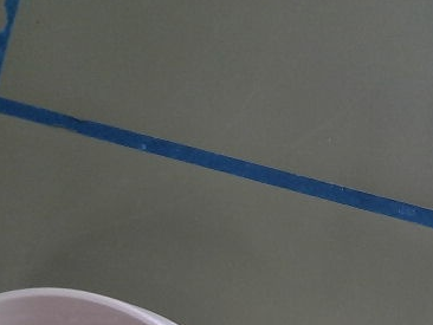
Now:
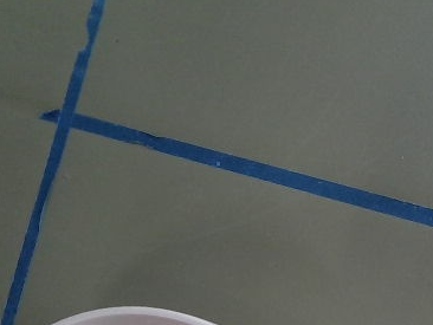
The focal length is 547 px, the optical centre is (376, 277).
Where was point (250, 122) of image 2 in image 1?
[175, 104]
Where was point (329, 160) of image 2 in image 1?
[256, 142]
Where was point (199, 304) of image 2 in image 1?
[126, 289]
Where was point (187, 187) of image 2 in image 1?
[112, 171]
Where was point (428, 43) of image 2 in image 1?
[353, 25]
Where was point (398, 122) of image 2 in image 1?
[324, 104]
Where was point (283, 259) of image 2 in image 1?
[211, 242]
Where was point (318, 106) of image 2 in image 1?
[244, 89]
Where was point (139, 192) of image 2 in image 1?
[62, 176]
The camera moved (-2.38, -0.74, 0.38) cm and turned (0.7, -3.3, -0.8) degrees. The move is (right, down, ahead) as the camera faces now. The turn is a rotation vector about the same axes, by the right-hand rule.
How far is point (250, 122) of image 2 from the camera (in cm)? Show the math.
Match in image 1: (175, 104)
Lens distortion: small
Without the rotation = (175, 104) rotated by (-0.7, 3.3, 0.8) degrees = (213, 112)
Parallax in x = 213 − 250 = -37 px
Pixels from centre = 213 − 376 = -163 px
Depth = (focal length × move right − pixels from centre × move ahead) ÷ parallax = (547 × (-2.38) − (-163) × 0.38) ÷ (-37) = (-1301.86 − (-61.94)) ÷ (-37) = -1239.92 ÷ (-37) = 33.5 cm
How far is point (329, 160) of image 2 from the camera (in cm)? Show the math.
Match in image 1: (256, 142)
Lens distortion: small
Without the rotation = (256, 142) rotated by (-0.7, 3.3, 0.8) degrees = (291, 149)
Parallax in x = 291 − 329 = -38 px
Pixels from centre = 291 − 376 = -85 px
Depth = (focal length × move right − pixels from centre × move ahead) ÷ parallax = (547 × (-2.38) − (-85) × 0.38) ÷ (-38) = (-1301.86 − (-32.3)) ÷ (-38) = -1269.56 ÷ (-38) = 33.4 cm
